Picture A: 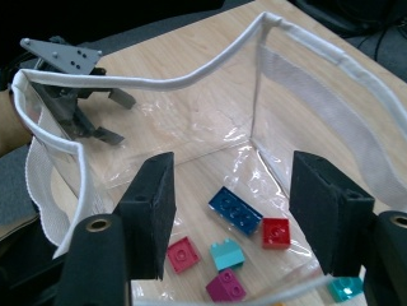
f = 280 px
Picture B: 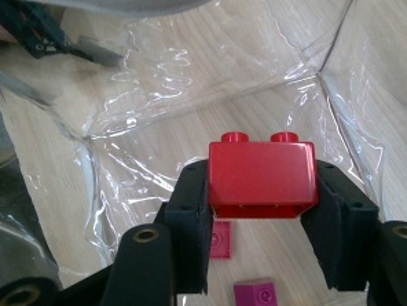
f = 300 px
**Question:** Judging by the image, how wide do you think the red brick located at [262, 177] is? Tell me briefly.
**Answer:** Something like 0.033 m.

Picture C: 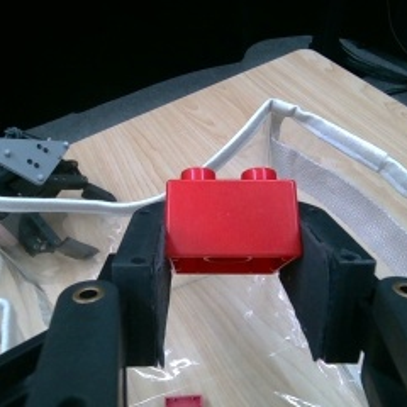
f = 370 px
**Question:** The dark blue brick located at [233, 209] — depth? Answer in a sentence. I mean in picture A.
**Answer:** Its depth is about 0.345 m.

